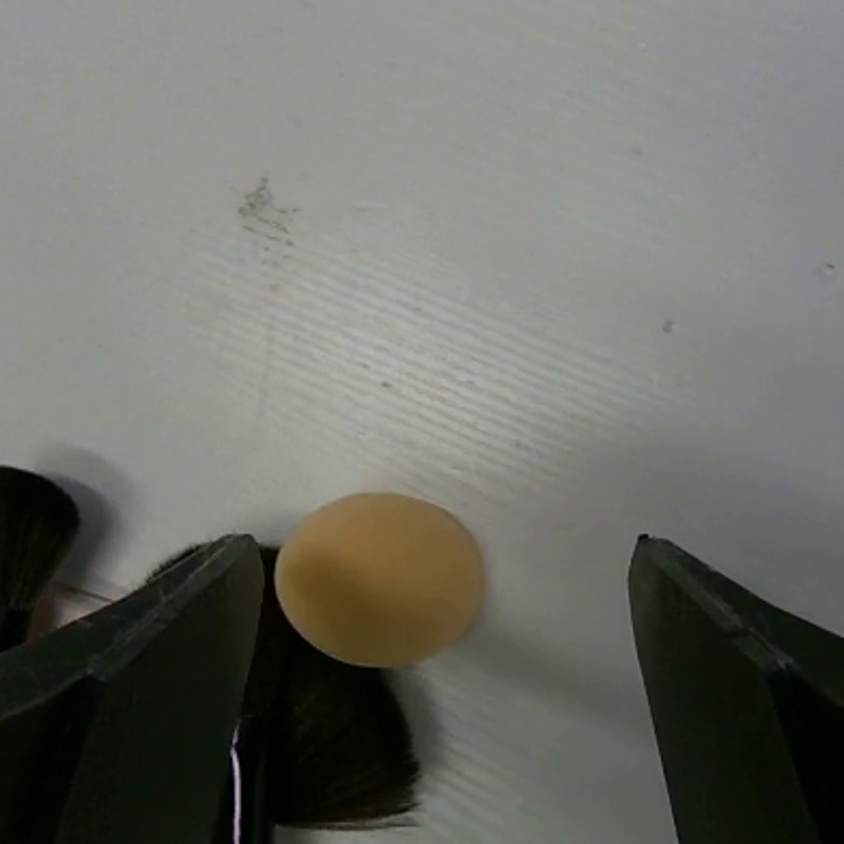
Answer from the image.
The sponge at (380, 580), relative to the gripper: left side or right side?
A. right
B. left
B
How much does the wrist need to advance for the fingertips to be even with the sponge at (380, 580)? Give it in inches.
0.6 inches
